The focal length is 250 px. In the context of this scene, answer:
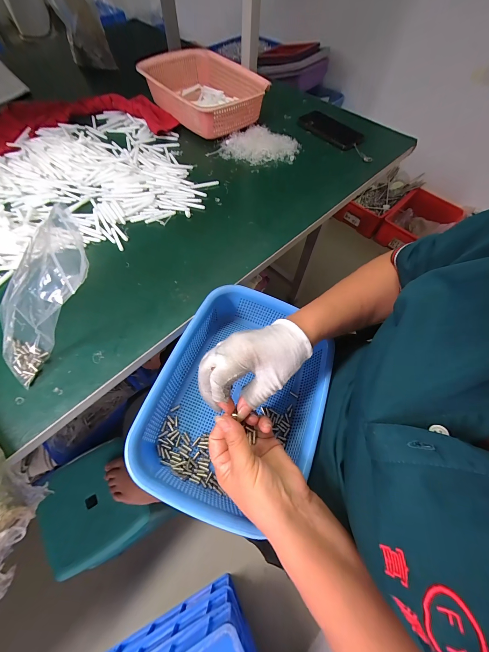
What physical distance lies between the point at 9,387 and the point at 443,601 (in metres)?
0.452

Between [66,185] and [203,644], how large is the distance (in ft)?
3.127

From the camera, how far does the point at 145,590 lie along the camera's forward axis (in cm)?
83.8

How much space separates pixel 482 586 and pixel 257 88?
83.6cm

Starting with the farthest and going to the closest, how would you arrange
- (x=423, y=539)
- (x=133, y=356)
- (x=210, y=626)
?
(x=210, y=626)
(x=133, y=356)
(x=423, y=539)

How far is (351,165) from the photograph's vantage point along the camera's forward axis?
56.1 cm

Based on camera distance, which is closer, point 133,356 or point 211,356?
point 211,356

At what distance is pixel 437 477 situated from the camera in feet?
0.482

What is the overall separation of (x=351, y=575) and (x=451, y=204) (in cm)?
174.1

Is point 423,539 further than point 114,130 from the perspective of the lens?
No

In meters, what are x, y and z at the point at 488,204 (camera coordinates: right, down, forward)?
(1.251, -0.623, 1.283)

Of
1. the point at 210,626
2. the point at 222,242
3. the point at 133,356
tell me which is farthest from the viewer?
the point at 210,626

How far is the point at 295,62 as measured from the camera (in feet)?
4.178

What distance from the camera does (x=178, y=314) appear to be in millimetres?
372

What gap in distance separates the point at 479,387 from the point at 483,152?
5.423 ft

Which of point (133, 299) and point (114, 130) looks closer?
point (133, 299)

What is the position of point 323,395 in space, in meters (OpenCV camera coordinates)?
(0.106, 0.094, 0.337)

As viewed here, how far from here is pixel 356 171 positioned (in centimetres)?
54.9

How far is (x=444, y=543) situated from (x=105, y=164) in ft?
2.334

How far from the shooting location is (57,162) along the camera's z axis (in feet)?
1.657

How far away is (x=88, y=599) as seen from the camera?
784 millimetres

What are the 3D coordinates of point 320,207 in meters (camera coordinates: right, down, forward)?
(0.151, -0.236, 0.497)

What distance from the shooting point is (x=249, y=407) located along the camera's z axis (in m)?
0.271
